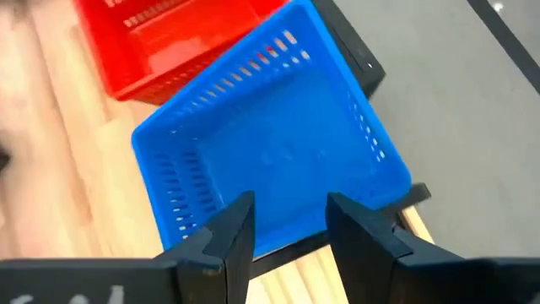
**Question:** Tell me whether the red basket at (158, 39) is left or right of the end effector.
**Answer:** Left

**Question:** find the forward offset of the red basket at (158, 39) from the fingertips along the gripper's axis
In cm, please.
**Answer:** 20.5 centimeters

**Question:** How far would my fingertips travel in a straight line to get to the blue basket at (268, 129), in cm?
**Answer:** 11.1 centimeters

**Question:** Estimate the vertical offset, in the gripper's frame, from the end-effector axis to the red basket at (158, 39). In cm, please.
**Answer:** 6.9 centimeters up

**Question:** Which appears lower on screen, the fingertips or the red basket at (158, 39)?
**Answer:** The fingertips

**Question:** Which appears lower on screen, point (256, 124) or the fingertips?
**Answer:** The fingertips

